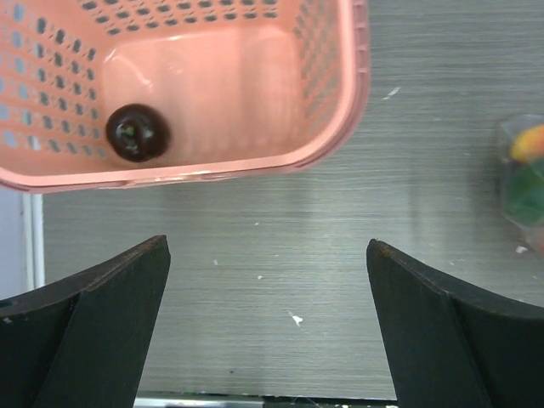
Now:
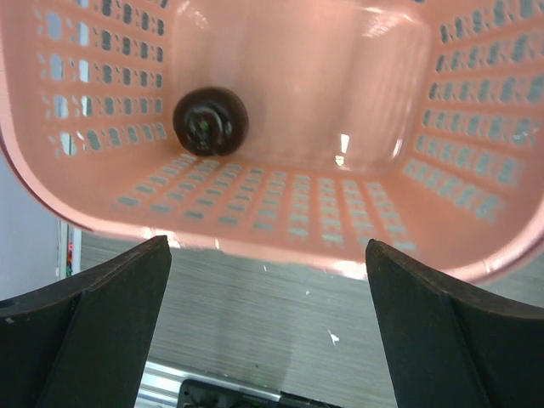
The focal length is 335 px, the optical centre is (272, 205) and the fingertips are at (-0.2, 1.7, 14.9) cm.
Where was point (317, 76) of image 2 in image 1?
[219, 86]
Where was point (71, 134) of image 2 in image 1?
[13, 134]
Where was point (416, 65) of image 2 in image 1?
[290, 62]
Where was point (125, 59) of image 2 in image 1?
[60, 91]
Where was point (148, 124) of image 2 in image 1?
[87, 145]
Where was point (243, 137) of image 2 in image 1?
[168, 140]
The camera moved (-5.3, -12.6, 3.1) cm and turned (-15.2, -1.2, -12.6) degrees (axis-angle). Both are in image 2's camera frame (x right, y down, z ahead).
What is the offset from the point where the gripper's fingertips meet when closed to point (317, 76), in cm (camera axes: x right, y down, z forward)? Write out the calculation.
Match in image 1: (219, 86)
Lens distortion: small
Without the rotation = (219, 86) rotated by (15.2, 1.2, 12.6) degrees = (261, -36)
Shift in y = -36 - 76 = -112 px
Pixels from centre = -36 - 205 = -241 px
Depth = (focal length · move down - pixels from centre · move ahead) / shift = (335 · (-12.6) - (-241) · 3.1) / (-112) = (-4221 - (-747.1)) / (-112) = -3473.9 / (-112) = 31.0 cm
Right of the camera = (x - centre x) · depth / focal length = (317 - 272) · 31.0 / 335 = 4.2 cm
Down from the camera = (y - centre y) · depth / focal length = (76 - 205) · 31.0 / 335 = -11.9 cm
Offset = (right, down, depth) - fingertips = (4.2, -11.9, 31.0) - (-0.2, 1.7, 14.9) = (4.4, -13.6, 16.1) cm
Between the fingers? no
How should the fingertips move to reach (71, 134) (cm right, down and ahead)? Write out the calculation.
Match in image 1: (13, 134)
Lens distortion: small
Without the rotation = (13, 134) rotated by (15.2, 1.2, 12.6) degrees = (27, -27)
Shift in y = -27 - 134 = -161 px
Pixels from centre = -27 - 205 = -232 px
Depth = (focal length · move down - pixels from centre · move ahead) / shift = (335 · (-12.6) - (-232) · 3.1) / (-161) = (-4221 - (-719.2)) / (-161) = -3501.8 / (-161) = 21.8 cm
Right of the camera ≈ -13.3 cm
Down from the camera ≈ -4.6 cm
Offset = (right, down, depth) - fingertips = (-13.3, -4.6, 21.8) - (-0.2, 1.7, 14.9) = (-13.1, -6.3, 6.9) cm
Between the fingers? no
